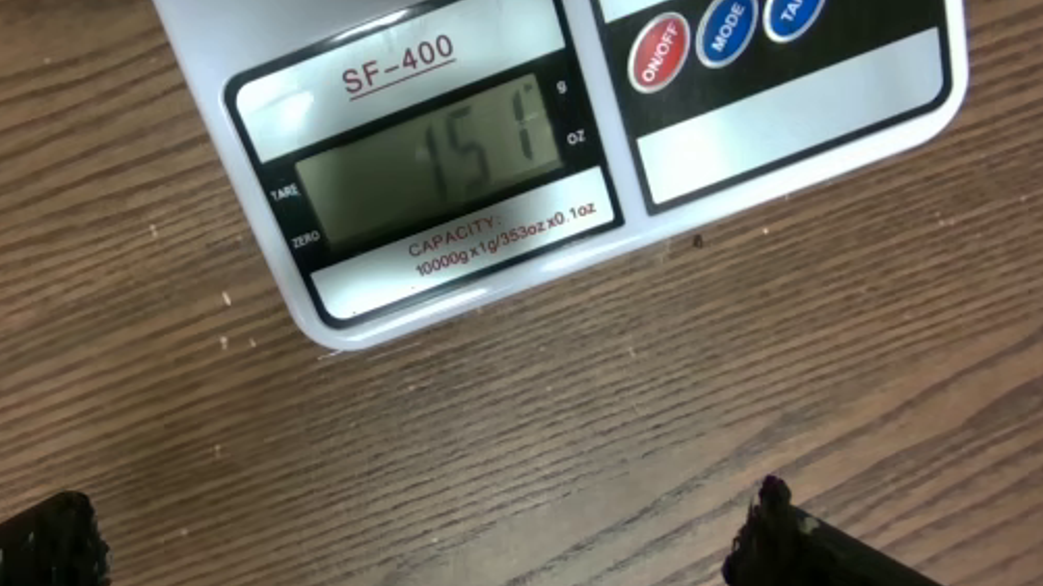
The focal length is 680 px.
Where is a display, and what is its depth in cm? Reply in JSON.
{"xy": [441, 161], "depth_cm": 13.8}
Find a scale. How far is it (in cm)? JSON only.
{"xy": [505, 94], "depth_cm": 13.5}
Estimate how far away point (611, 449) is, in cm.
17.0
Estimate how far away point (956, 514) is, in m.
0.177
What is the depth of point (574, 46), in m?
0.133
